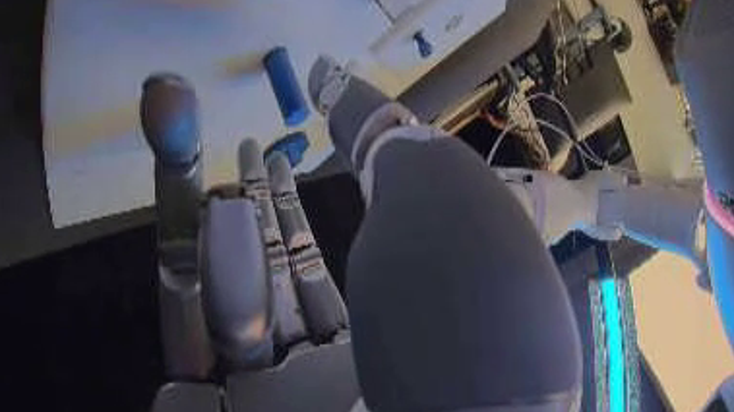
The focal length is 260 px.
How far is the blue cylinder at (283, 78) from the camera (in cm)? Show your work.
True size ≈ 4.1 cm
Edge pixels: (273, 51), (299, 122)
Size in pixels = √((299 − 273)² + (122 − 51)²) = 76 px
Distance from the camera = focal length × true size / size in pixels = 260 × 4.1 / 76 = 14.0 cm
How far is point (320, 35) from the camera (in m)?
0.176
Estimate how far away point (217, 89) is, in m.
0.161
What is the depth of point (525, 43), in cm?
53.3
